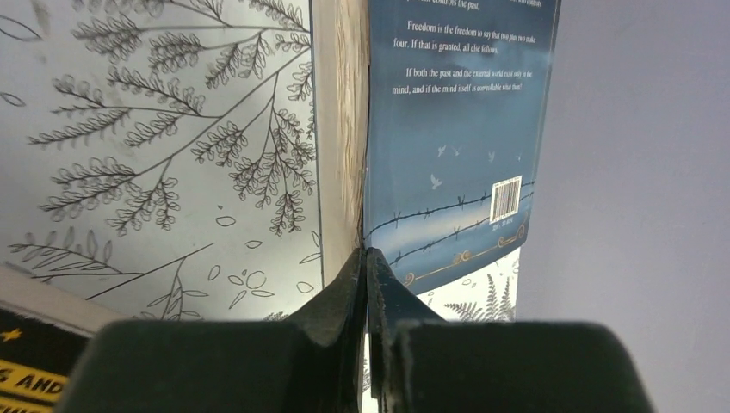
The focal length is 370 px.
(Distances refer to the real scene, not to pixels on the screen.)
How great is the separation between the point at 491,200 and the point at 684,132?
12.0 cm

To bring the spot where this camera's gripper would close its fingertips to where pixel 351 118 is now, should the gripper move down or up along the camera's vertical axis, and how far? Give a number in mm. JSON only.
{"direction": "up", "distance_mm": 53}

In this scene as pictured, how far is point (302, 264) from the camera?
6.47 inches

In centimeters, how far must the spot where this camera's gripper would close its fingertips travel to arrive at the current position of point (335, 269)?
3.2

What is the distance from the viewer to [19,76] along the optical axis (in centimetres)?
9.6

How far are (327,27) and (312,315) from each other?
110 millimetres

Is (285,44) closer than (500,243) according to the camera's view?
Yes

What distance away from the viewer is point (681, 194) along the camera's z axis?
0.21 m

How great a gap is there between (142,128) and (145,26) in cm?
3.0

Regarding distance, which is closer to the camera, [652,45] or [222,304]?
[222,304]

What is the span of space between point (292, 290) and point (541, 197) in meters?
0.21

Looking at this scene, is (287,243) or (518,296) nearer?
(287,243)

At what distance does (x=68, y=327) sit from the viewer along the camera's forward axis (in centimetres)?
10.1

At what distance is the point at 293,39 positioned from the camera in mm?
136

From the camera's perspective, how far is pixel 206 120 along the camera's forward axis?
0.12 meters

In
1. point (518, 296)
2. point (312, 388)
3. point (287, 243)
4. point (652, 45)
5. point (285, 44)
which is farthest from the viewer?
point (518, 296)

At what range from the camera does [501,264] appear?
26.6 cm

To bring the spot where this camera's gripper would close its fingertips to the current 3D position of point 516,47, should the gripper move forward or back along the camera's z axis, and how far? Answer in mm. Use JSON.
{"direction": "forward", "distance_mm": 21}

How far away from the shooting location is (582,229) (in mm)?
271

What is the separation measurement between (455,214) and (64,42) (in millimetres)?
154

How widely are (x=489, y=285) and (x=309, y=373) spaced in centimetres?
24.6

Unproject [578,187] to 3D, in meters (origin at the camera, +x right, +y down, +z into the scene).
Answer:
(0.149, -0.017, 0.263)

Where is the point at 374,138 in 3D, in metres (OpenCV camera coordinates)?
(0.002, -0.027, 0.140)

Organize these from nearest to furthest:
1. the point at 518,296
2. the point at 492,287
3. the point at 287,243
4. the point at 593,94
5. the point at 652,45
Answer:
the point at 287,243 < the point at 652,45 < the point at 593,94 < the point at 492,287 < the point at 518,296

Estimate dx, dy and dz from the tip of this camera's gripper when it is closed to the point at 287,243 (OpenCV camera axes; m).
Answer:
(-0.033, -0.004, 0.008)

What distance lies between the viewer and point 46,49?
0.319 ft

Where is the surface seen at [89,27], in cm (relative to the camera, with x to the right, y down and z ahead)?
(-7.7, -5.1, 10.1)
